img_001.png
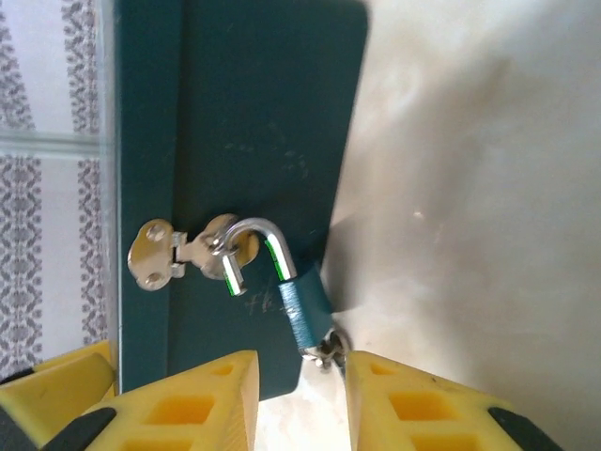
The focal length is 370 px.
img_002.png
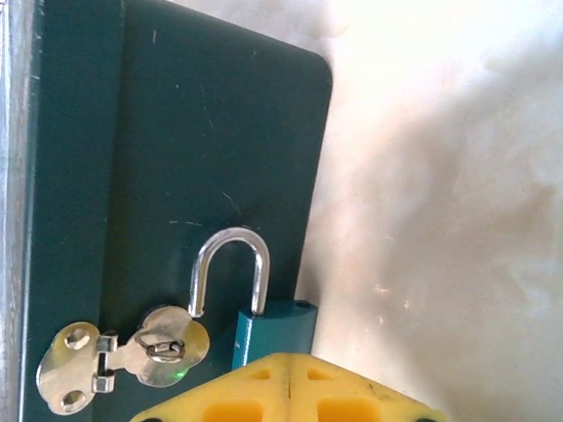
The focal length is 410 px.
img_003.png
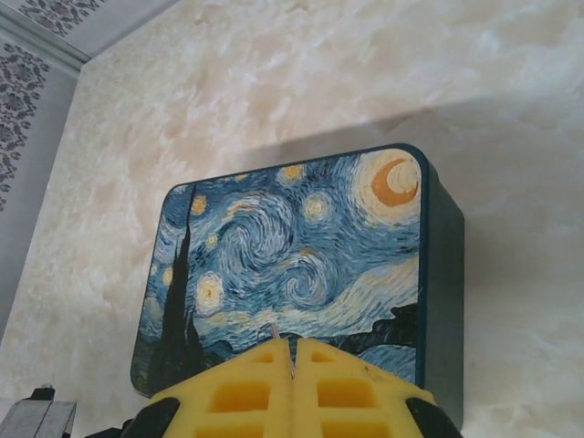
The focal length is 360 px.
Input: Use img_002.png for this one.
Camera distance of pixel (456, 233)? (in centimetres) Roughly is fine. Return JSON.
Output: {"estimate_cm": 9}
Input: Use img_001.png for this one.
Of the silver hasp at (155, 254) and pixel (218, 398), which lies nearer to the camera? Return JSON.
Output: {"estimate": "pixel (218, 398)"}
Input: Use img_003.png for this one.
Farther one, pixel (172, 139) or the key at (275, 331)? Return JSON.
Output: {"estimate": "pixel (172, 139)"}
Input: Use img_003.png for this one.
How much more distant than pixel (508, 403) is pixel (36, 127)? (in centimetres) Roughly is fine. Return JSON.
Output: {"estimate_cm": 48}
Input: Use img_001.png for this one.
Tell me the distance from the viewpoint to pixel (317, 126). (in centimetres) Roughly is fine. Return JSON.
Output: {"estimate_cm": 13}
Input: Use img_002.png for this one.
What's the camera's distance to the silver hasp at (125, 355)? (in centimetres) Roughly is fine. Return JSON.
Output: {"estimate_cm": 10}
